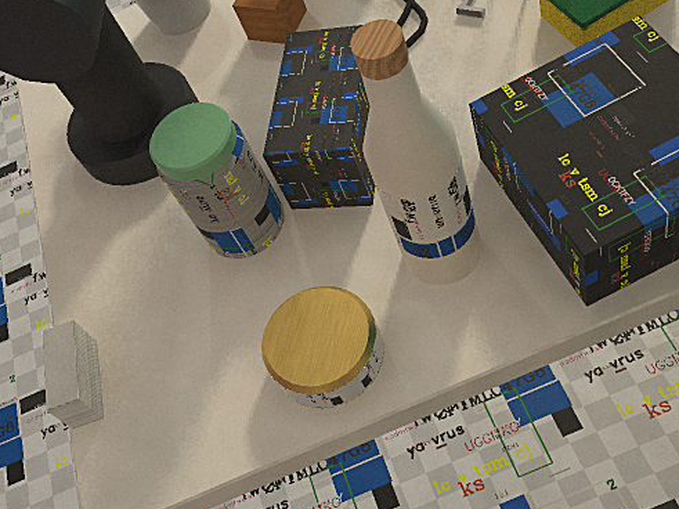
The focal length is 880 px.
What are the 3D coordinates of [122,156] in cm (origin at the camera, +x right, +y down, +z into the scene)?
(-19.1, -8.6, 77.3)

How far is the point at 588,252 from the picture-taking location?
1.869ft

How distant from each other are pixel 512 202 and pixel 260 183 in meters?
0.195

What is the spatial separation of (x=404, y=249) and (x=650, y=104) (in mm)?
198

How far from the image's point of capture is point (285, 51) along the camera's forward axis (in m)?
0.728

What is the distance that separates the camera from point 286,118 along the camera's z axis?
689 mm

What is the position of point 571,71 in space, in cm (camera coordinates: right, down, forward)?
(17.0, -13.4, 64.8)

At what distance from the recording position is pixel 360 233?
70.9 cm

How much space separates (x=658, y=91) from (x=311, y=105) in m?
0.254

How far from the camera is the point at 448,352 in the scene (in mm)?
636

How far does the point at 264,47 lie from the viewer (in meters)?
0.849

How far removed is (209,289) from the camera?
718 millimetres

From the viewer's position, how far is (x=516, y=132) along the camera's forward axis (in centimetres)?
63.3

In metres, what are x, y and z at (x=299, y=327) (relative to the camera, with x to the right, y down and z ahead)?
(-0.029, 0.052, 0.637)

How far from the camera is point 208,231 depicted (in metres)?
0.690
